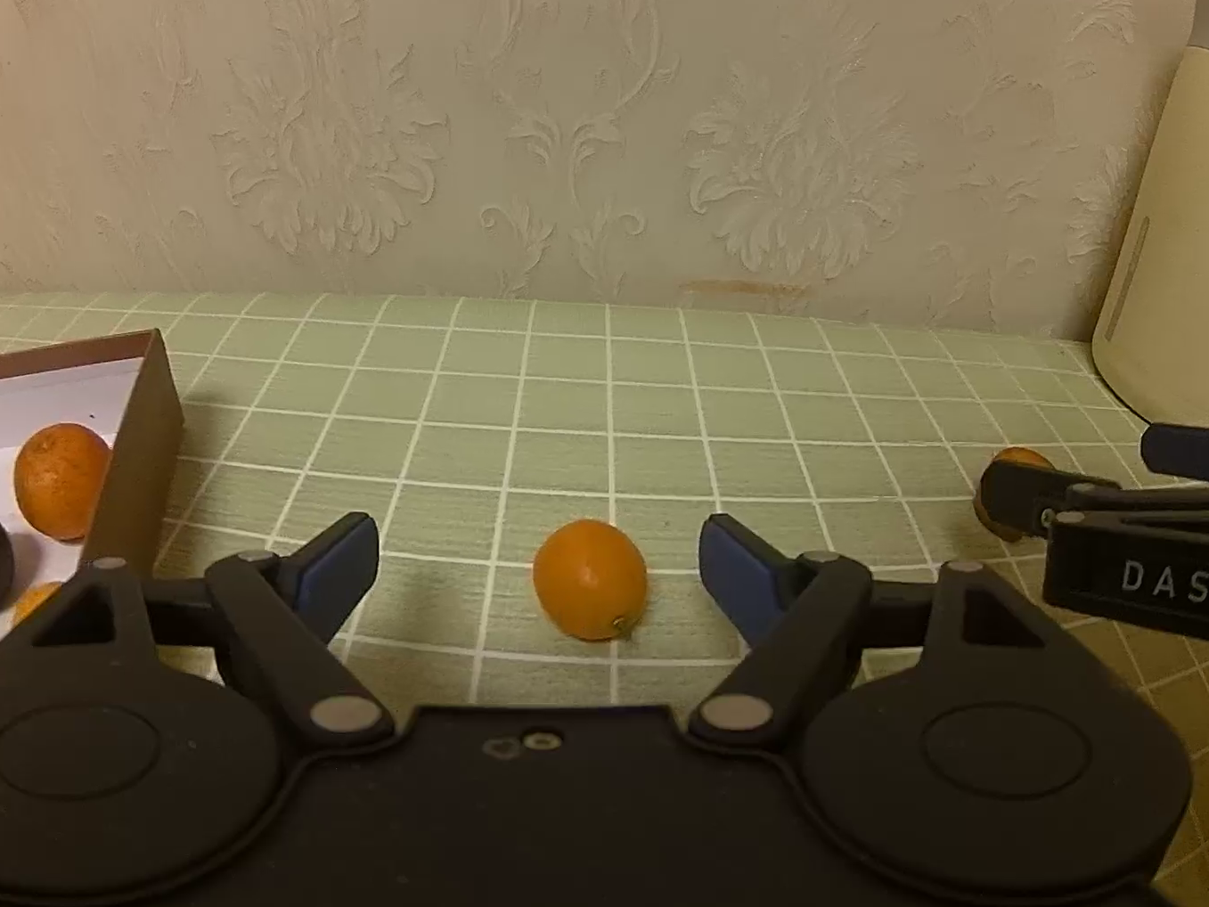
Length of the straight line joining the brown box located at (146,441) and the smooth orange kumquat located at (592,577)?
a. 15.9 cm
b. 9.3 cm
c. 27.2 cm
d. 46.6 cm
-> a
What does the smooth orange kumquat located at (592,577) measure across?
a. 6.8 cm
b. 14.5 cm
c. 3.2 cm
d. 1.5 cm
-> c
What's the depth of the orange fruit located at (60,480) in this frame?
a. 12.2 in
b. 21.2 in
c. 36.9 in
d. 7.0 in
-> d
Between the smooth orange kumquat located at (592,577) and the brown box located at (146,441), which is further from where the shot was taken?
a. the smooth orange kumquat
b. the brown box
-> b
